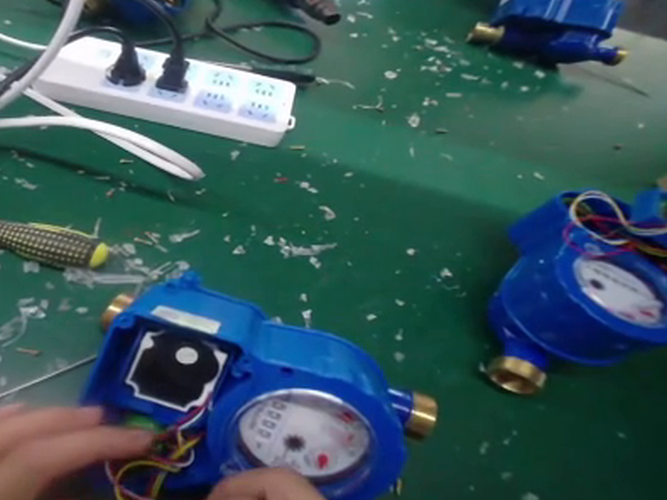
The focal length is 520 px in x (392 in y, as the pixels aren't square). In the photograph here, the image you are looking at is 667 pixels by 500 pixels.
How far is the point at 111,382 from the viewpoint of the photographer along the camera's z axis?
0.796 feet

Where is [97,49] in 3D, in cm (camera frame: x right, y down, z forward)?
(-22.1, -25.1, 43.1)

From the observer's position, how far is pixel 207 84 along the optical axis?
45.2 cm

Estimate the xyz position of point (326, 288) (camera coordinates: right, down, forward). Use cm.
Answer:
(-0.9, 3.6, 40.5)

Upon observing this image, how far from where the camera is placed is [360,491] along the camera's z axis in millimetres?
252

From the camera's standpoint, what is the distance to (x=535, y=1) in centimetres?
68.7

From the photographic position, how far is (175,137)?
44.1 centimetres

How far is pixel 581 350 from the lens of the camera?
0.377m

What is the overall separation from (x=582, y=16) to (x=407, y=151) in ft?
1.275

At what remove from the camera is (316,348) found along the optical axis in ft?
0.875

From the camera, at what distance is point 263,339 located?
251 millimetres

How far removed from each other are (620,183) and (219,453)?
22.52 inches

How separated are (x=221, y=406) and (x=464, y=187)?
384 millimetres

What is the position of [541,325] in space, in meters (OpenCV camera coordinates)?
(0.125, 0.060, 0.383)

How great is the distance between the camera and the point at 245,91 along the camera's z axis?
46.2cm
